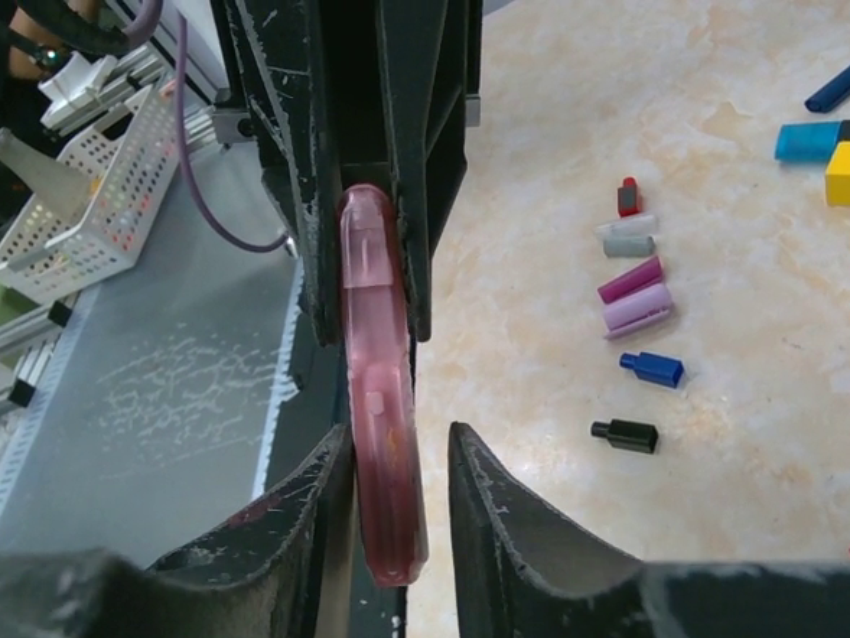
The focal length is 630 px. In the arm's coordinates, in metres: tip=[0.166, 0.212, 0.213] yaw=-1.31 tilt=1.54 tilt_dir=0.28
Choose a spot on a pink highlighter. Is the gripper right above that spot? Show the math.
Pink highlighter: at (393, 537)
Spot straight below the gripper: (614, 635)
Offset right in the image ≈ 0.004 m
Offset up in the image ≈ -0.029 m (measured in the arm's xy plane; from this camera angle, the point appears above the landing spot)
Image right, in the arm's axes = (cos(yaw), sin(yaw)) = (cos(-1.31), sin(-1.31)) = (0.258, -0.966)
Image up, in the arm's axes = (-sin(yaw), cos(yaw)) = (0.966, 0.258)
Move = offset right · image right + offset up · image up = 0.004 · (0.258, -0.966) + (-0.029) · (0.966, 0.258) = (-0.027, -0.011) m
Target = tip + move = (0.166, 0.212) + (-0.027, -0.011) = (0.139, 0.201) m
Length of the move = √((-0.027)² + (-0.011)²) = 0.029 m
Lined up (within 0.02 m)? 0.029 ≥ 0.02, so no
